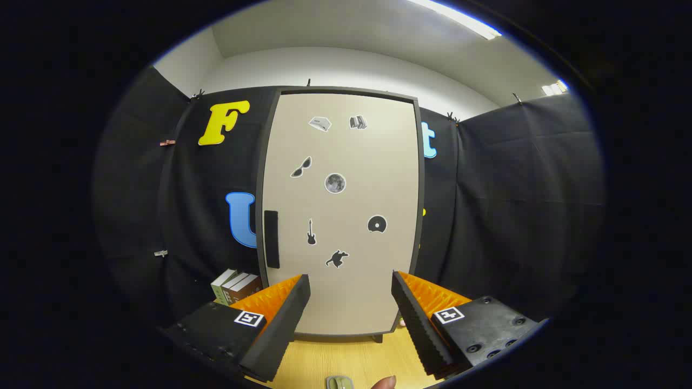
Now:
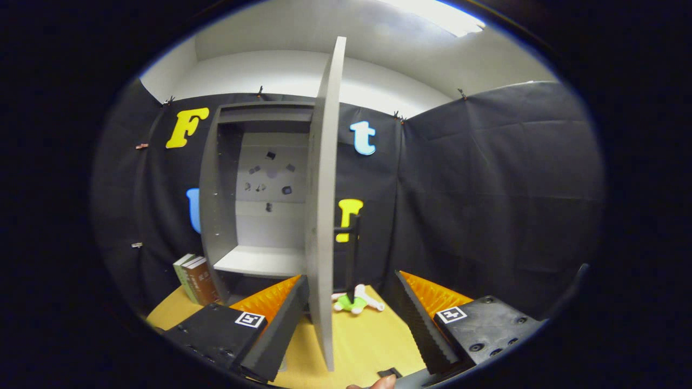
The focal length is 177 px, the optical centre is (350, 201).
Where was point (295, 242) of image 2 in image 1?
hidden
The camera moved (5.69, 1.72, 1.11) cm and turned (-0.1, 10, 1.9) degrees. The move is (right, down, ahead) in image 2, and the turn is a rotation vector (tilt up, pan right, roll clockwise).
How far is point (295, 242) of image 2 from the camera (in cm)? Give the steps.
Match in image 1: hidden, so can't triangulate
Depth ≈ 75.8 cm
